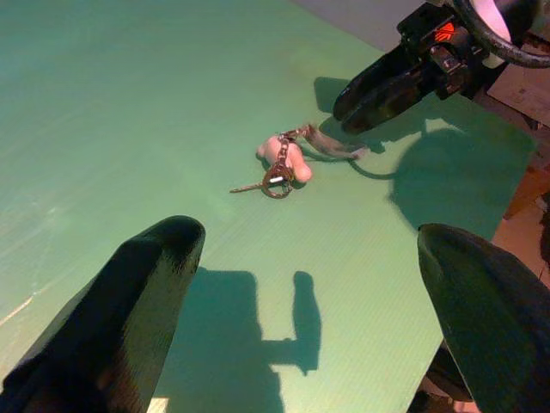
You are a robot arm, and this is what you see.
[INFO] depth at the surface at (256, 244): 25.5 cm.
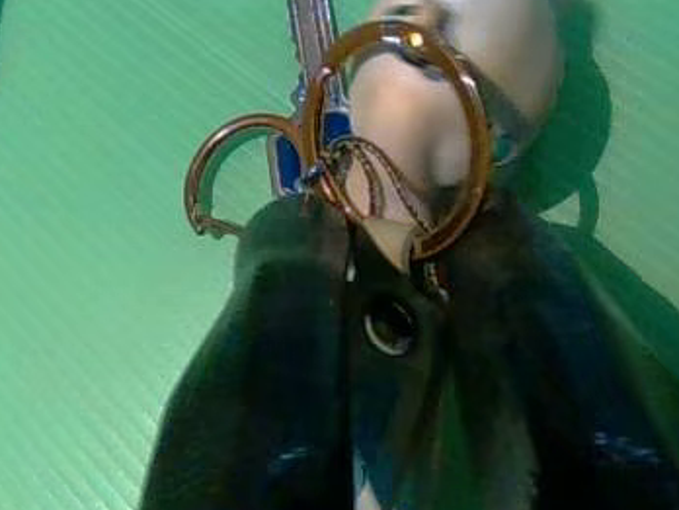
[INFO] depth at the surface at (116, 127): 14.3 cm.
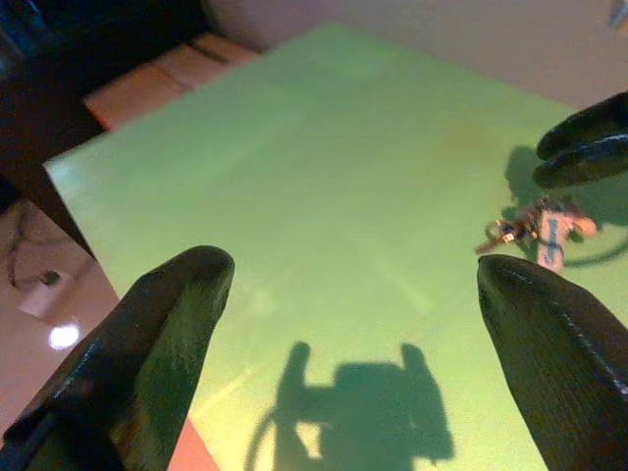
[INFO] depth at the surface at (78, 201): 42.2 cm.
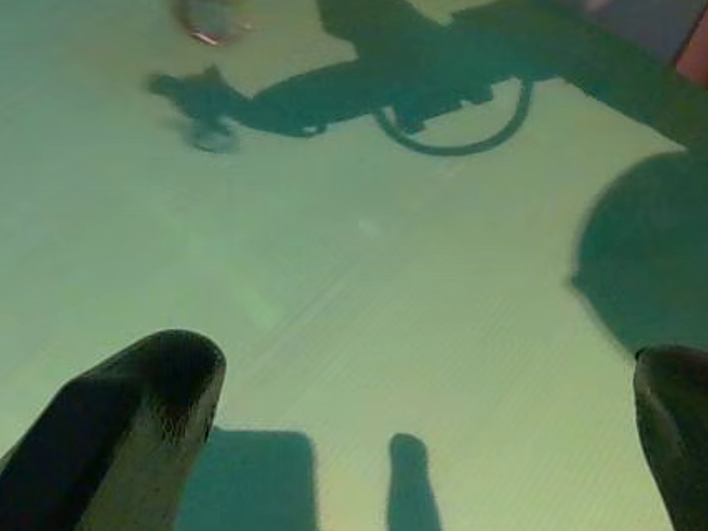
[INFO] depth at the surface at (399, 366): 26.2 cm.
